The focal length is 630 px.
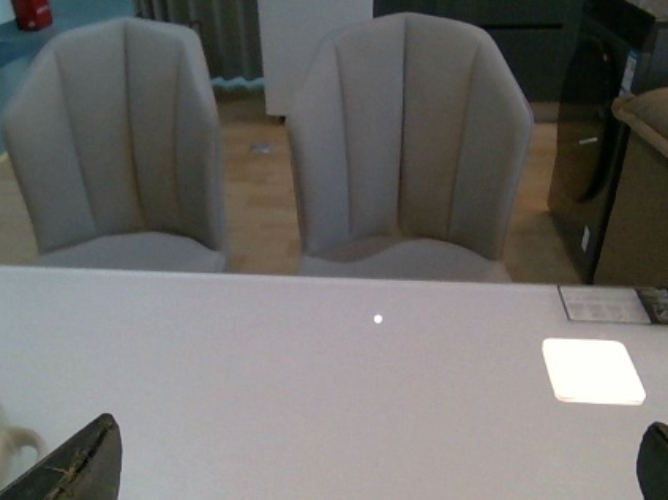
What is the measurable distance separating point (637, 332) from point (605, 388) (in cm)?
11.4

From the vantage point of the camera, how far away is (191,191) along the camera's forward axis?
134.3 cm

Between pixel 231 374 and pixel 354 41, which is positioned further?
pixel 354 41

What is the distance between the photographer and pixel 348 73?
3.903 feet

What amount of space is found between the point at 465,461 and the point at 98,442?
0.492 m

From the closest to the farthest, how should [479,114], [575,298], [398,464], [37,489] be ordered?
1. [37,489]
2. [398,464]
3. [575,298]
4. [479,114]

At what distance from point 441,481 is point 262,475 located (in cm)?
14.9

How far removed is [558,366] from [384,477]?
0.242 m

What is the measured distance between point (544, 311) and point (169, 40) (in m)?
0.876

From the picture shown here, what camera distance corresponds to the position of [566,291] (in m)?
0.769

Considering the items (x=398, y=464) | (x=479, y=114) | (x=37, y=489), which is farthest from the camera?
(x=479, y=114)

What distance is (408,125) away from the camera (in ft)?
4.047

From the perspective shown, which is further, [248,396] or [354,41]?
[354,41]

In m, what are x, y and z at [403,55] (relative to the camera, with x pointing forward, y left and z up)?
(1.187, -0.127, 0.355)

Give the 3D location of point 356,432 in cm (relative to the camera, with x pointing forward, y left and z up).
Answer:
(56.4, -2.0, -16.8)

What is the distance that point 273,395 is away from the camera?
0.613 m

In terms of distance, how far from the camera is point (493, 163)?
1166mm

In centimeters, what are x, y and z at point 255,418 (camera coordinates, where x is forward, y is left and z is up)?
(58.2, 7.4, -16.0)

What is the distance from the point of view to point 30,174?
130.6 cm

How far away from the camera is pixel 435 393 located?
2.015ft

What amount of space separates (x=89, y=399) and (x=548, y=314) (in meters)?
0.512

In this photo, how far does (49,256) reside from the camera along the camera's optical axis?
1.377 metres
